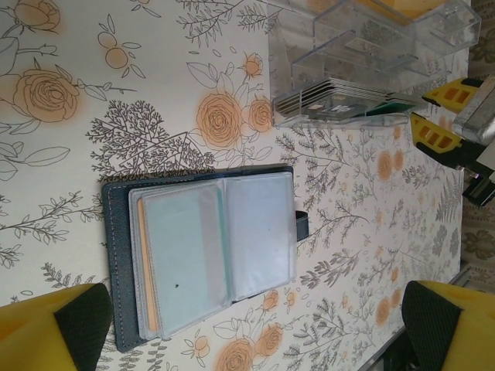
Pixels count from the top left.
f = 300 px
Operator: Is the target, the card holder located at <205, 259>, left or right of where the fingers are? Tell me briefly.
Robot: It's left for the card holder located at <205, 259>.
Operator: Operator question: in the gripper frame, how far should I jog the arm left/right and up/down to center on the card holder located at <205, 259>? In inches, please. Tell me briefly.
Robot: Move 1.3 in left and 2.5 in down.
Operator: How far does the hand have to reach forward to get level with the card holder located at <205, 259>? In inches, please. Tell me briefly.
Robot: 3.7 in from the fingertips.
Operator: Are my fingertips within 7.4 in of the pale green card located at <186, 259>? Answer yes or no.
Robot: yes
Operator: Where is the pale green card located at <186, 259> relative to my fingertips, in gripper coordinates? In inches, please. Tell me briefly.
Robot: Move 1.7 in left, 2.3 in down and 3.4 in forward.
